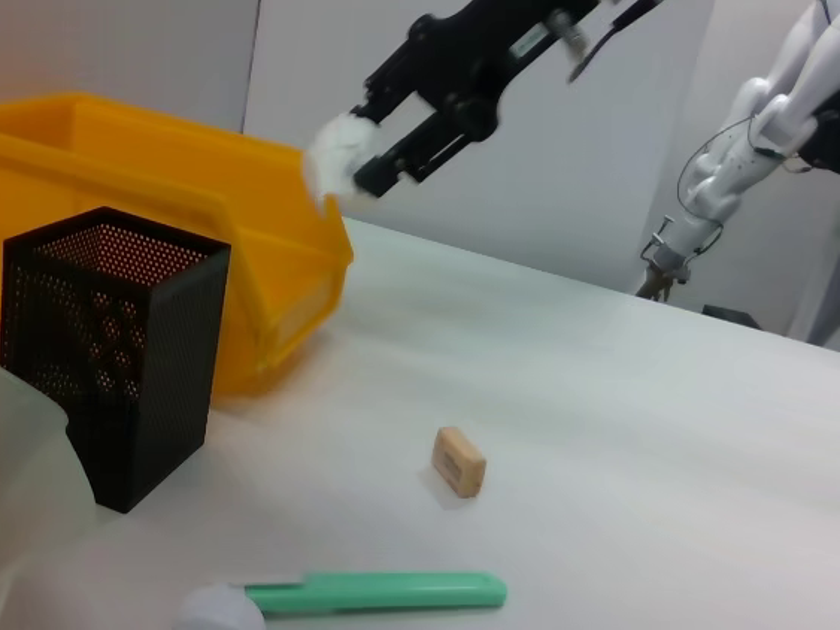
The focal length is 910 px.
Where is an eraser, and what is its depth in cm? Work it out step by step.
Position in the image: (457, 459)
Edge pixels: (437, 435), (480, 487)
Span in pixels = √((480 - 437)² + (487 - 435)²) = 67 px
Physical span ≈ 3.4 cm
Distance from the camera = focal length × physical span / span in pixels = 910 × 3.4 / 67 = 46.2 cm
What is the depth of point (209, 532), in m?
0.401
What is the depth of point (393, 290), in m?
0.728
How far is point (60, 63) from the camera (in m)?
0.602
